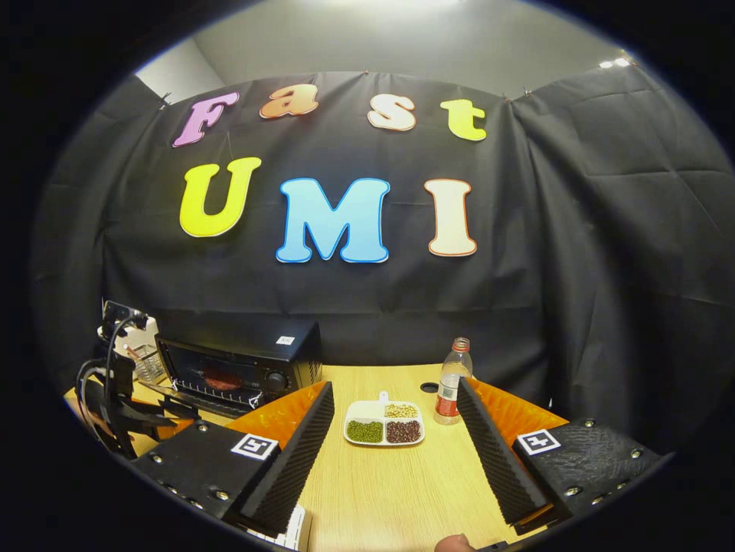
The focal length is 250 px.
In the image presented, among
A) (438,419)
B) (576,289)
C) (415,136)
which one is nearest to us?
(438,419)

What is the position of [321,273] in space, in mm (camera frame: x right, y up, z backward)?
(-132, 9, -692)

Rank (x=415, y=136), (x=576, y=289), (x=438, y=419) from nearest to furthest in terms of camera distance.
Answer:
(x=438, y=419) < (x=576, y=289) < (x=415, y=136)

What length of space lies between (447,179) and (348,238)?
0.395 meters

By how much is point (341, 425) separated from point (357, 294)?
1.325ft

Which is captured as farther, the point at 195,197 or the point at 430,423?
the point at 195,197

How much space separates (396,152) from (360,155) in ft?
0.385

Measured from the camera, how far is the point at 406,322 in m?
0.697

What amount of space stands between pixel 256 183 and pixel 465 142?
2.448ft

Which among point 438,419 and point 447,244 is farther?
point 447,244

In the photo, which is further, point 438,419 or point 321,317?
point 321,317

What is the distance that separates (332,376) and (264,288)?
0.340m

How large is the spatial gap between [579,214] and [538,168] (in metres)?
0.268

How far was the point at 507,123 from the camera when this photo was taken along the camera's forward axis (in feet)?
2.506

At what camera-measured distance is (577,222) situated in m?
0.594

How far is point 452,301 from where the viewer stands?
705mm

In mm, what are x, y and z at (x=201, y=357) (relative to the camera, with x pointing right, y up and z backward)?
(-314, -167, -359)

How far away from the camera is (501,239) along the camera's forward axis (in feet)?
2.369

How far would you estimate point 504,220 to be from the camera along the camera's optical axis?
28.62 inches

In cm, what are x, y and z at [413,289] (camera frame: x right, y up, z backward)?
(13.3, -4.4, -70.3)

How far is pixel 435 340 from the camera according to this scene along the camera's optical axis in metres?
0.696

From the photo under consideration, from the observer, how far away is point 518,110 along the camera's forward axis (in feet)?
2.479

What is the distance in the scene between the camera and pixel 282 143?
0.688 metres
